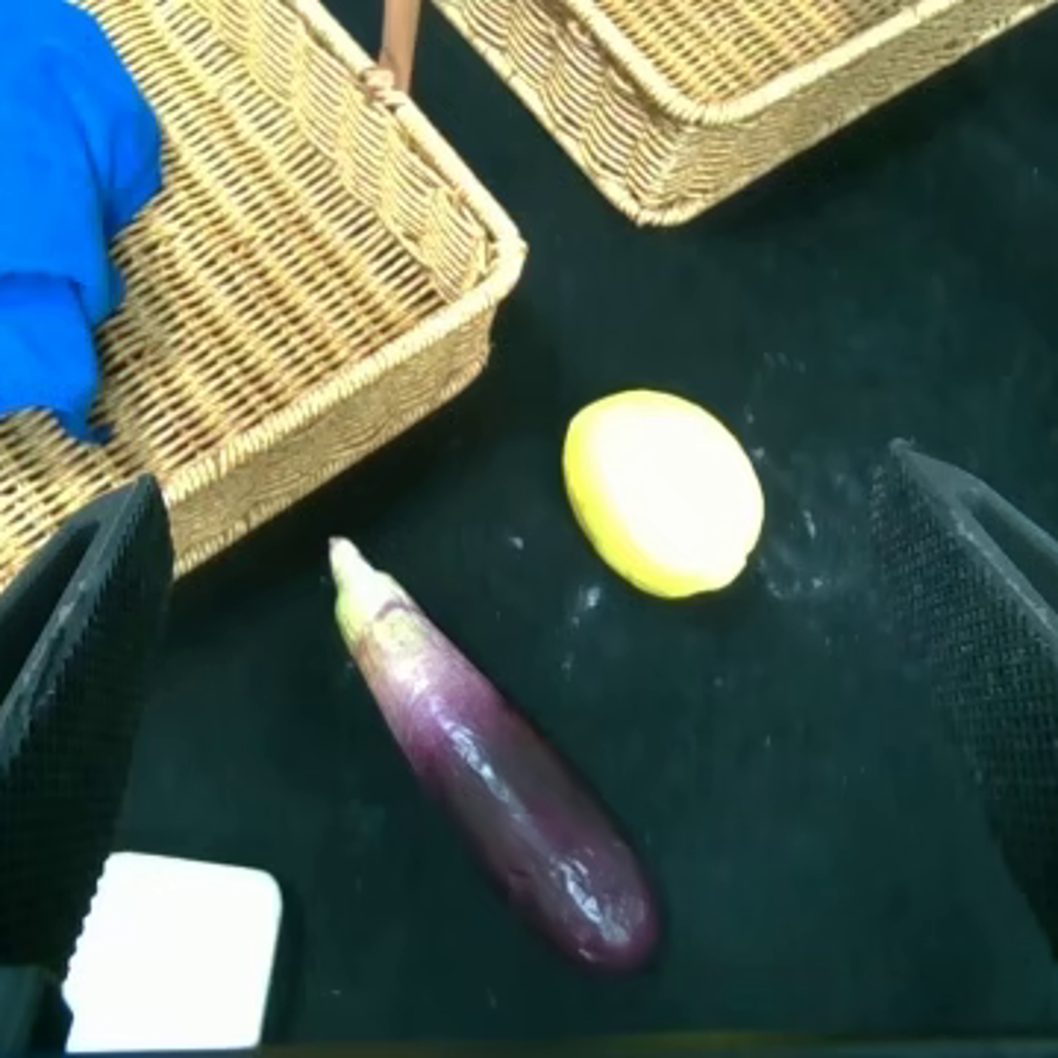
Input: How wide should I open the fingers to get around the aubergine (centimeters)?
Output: approx. 3.8 cm
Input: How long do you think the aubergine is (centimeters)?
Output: approx. 16.8 cm
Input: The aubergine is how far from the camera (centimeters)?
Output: approx. 30.3 cm
